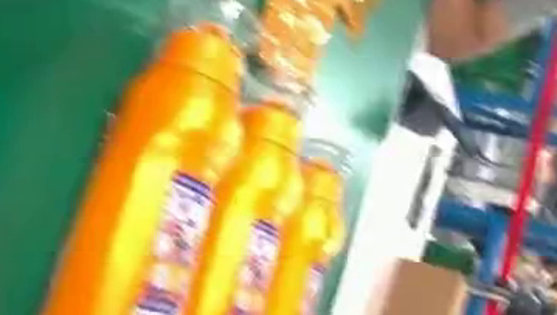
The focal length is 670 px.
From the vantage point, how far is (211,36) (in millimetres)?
430

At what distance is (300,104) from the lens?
67.0 centimetres

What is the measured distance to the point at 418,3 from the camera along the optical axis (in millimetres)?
1002

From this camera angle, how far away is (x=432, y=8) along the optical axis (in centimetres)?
107.5

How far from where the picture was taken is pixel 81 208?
39.5 centimetres

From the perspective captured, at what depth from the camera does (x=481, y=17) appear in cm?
109.1

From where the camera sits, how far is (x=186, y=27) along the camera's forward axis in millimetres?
465
